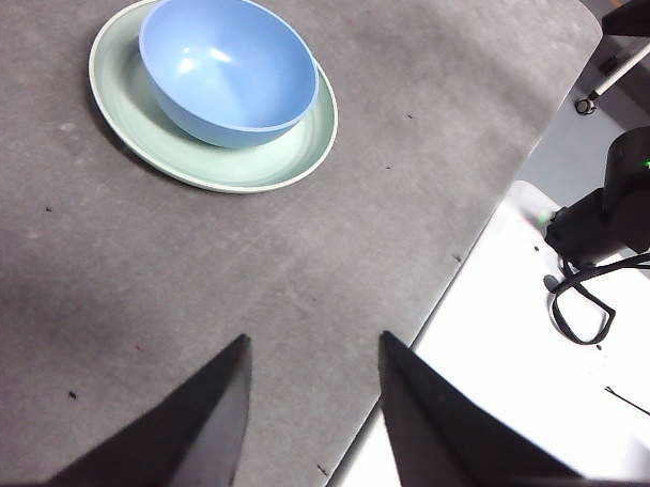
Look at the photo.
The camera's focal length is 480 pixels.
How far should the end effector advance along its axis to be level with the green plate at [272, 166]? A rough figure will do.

Still 30 centimetres.

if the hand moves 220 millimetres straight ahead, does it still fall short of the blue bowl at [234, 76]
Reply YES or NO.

YES

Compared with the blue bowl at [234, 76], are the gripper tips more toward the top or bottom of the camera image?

The gripper tips are closer to the bottom edge than the blue bowl at [234, 76].

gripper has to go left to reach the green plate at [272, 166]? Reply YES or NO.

YES

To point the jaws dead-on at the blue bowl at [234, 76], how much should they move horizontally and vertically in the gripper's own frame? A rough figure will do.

Move the gripper 7 centimetres left and 5 centimetres up.

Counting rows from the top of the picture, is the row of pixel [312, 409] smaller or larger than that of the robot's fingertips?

The row number is larger for pixel [312, 409].

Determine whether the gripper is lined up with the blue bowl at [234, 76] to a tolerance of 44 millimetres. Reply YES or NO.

NO

